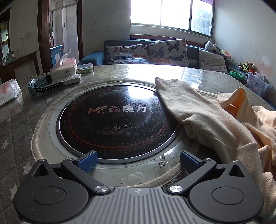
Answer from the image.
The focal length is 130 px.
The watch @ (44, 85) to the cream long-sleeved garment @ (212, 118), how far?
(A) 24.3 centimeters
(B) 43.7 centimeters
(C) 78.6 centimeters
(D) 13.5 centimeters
(B)
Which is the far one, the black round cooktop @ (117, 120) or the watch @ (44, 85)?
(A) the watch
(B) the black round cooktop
(A)
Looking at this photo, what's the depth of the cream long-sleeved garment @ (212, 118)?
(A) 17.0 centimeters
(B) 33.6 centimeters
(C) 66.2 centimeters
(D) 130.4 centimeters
(A)
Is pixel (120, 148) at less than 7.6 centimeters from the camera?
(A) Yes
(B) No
(B)
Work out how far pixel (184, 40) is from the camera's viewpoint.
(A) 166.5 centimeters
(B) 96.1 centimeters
(A)
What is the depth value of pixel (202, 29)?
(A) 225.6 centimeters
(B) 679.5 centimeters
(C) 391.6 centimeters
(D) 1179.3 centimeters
(A)
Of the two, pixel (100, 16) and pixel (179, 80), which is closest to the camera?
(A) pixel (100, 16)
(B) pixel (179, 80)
(B)
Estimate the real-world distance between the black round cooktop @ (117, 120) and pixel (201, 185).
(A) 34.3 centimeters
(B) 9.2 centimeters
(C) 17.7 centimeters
(C)
